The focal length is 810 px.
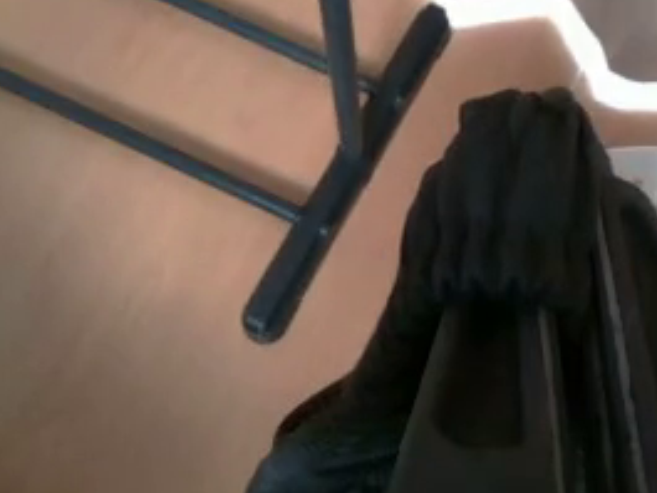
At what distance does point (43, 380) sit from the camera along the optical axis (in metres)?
0.823

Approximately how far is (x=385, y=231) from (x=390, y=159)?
0.267ft

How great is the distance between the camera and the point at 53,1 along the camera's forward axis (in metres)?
0.958

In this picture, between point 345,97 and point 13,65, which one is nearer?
point 345,97

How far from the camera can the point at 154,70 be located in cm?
92.2

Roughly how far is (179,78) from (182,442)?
1.256 ft

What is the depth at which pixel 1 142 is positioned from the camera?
0.906 meters

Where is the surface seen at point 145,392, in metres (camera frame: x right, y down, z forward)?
(-0.165, 0.136, 0.812)

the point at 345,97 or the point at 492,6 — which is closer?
the point at 345,97

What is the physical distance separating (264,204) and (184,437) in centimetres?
23.5

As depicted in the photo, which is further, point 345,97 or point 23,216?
point 23,216

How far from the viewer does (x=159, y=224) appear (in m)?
0.865

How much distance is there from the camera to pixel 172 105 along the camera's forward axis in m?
0.906

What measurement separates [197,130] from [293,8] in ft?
0.595

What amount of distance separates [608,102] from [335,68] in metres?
0.375

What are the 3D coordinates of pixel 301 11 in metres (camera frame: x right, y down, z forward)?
(-0.027, -0.267, 0.937)

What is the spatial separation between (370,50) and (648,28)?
0.307 m

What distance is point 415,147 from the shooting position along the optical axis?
34.36 inches

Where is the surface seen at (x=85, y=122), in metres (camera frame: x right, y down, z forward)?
(-0.241, -0.128, 0.897)

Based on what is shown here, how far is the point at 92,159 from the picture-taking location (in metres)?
0.893

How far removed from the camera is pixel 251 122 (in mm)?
892
